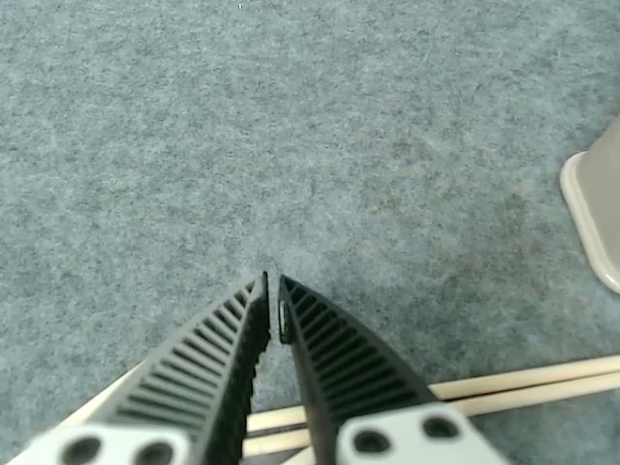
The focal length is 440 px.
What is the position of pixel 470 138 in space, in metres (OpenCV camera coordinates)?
(0.079, -0.047, 0.214)

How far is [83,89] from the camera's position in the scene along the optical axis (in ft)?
0.786

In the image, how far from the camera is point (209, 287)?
0.615 feet

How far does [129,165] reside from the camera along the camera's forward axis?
0.710ft

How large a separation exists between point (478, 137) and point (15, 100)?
9.65 inches

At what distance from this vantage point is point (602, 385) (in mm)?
162

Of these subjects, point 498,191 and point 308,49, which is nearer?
point 498,191

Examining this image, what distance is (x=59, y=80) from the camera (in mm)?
243

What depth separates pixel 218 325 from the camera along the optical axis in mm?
104

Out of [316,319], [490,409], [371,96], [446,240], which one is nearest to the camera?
[316,319]

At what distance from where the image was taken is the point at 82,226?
0.665ft

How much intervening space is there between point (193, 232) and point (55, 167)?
82mm

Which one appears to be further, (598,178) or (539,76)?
(539,76)

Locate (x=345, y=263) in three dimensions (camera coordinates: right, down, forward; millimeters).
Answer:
(16, 13, 189)

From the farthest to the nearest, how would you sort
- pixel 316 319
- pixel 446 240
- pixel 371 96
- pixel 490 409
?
pixel 371 96 > pixel 446 240 > pixel 490 409 > pixel 316 319

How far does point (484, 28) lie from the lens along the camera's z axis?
0.246 metres

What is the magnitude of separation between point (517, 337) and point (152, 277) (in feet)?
0.501

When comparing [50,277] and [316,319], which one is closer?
[316,319]

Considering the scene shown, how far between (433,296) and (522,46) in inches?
6.10

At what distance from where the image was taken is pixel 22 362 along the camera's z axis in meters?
0.177

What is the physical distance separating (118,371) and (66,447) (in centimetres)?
11.6

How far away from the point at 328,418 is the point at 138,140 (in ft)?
0.622

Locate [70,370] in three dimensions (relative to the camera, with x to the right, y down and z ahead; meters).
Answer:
(-0.095, 0.055, 0.175)
